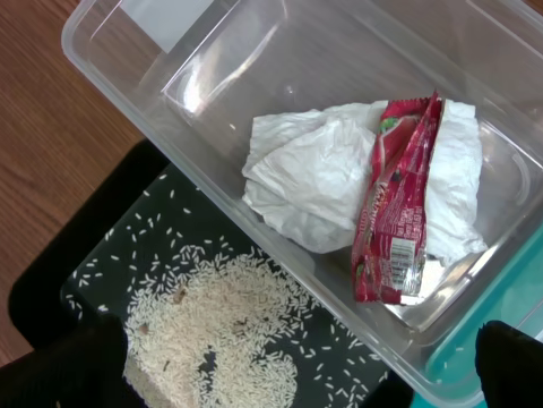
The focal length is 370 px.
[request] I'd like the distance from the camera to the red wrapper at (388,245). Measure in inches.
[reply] about 9.4 in
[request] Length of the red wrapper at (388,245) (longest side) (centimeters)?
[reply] about 12.6 cm
